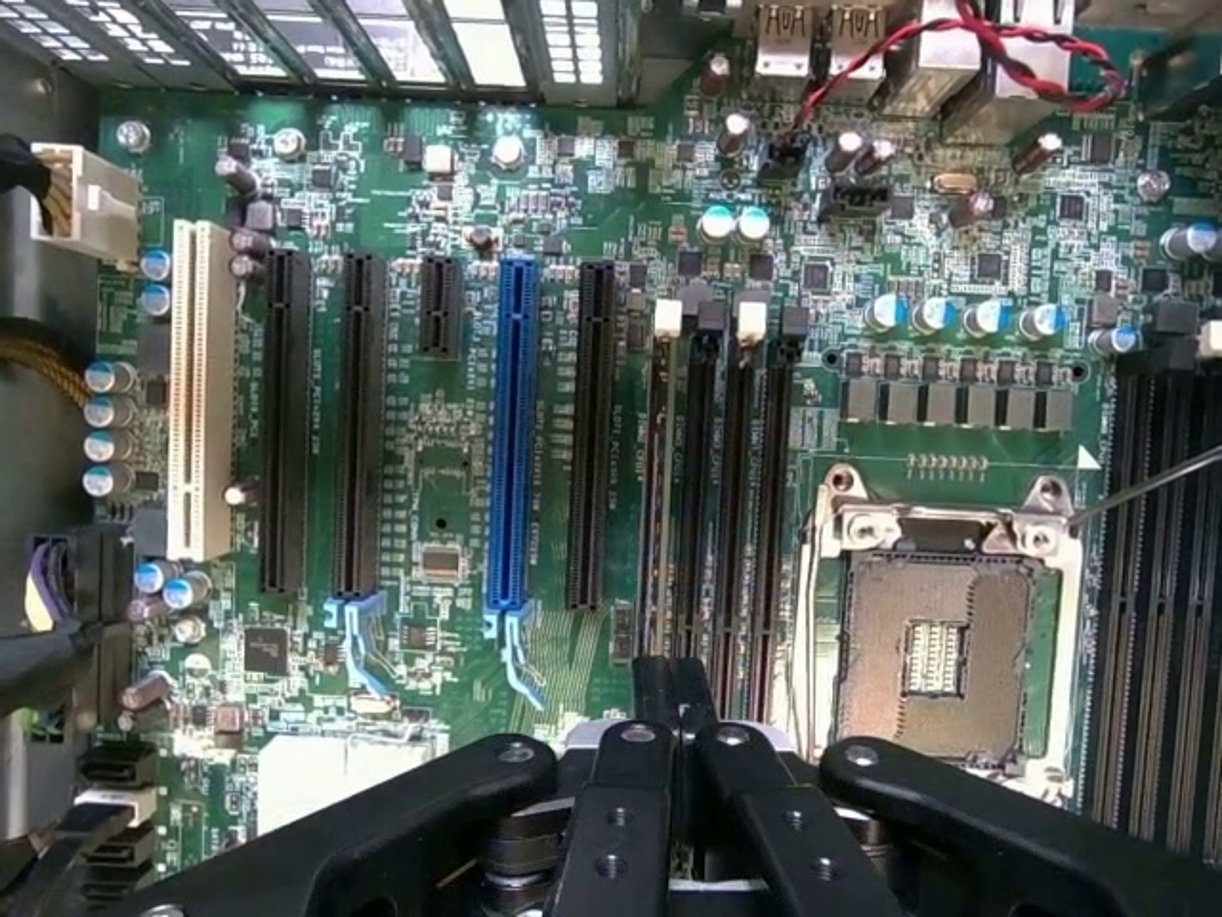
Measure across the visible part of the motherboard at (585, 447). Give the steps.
Real size: about 27.3 cm
Endpoints: (86, 484), (1111, 410)
Apparent size = sqrt((1111 - 86)^2 + (484 - 410)^2) = 1028 px
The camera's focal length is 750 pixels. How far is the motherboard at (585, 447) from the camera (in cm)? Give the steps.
Depth = focal length * real size / apparent size = 750 * 27.3 / 1028 = 19.9 cm
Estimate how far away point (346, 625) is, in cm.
19.1
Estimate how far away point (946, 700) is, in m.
0.20
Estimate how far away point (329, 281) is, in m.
0.20
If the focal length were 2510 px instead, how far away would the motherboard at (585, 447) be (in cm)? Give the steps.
Depth = focal length * real size / apparent size = 2510 * 27.3 / 1028 = 66.7 cm
